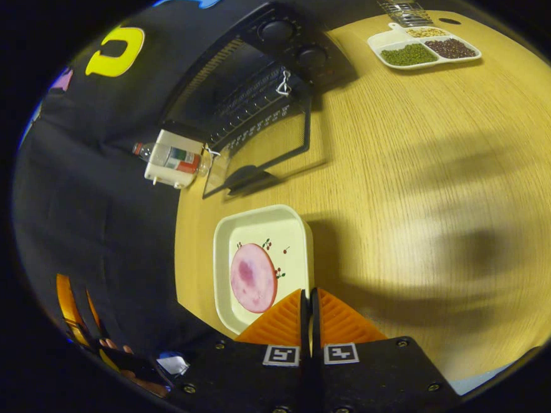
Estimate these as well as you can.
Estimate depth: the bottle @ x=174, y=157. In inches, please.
Close to 20 in.
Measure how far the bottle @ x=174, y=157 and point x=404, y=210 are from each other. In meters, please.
That's roughly 0.58 m.
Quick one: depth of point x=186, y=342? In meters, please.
Roughly 0.72 m from the viewpoint.
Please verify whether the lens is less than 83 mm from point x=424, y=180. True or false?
false
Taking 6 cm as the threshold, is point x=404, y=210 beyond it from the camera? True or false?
true
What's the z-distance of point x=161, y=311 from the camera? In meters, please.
0.72 m or so.
